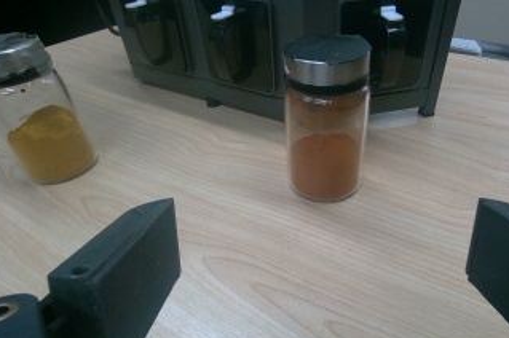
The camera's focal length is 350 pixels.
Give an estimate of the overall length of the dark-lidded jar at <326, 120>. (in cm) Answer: I'd put the dark-lidded jar at <326, 120> at 11.8 cm.
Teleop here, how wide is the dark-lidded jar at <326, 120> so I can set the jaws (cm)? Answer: I'd put it at 5.8 cm.
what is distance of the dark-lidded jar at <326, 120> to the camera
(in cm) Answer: 22.8 cm.
